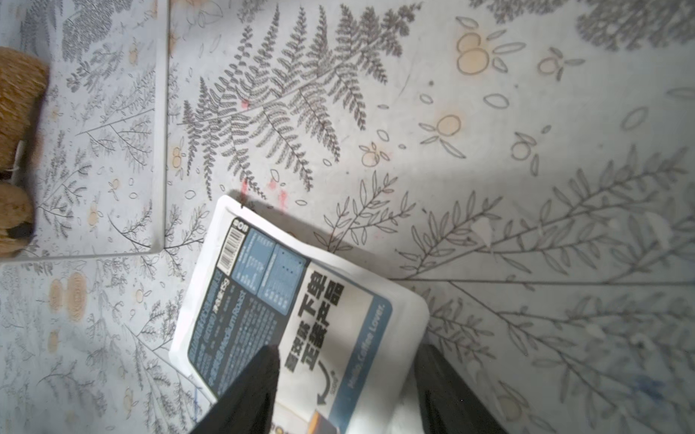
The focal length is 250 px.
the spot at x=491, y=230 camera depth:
9 centimeters
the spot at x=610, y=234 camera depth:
8 centimeters
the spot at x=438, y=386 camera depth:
7 centimeters
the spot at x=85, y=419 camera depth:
20 centimeters
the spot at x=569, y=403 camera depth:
8 centimeters
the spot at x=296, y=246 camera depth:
12 centimeters
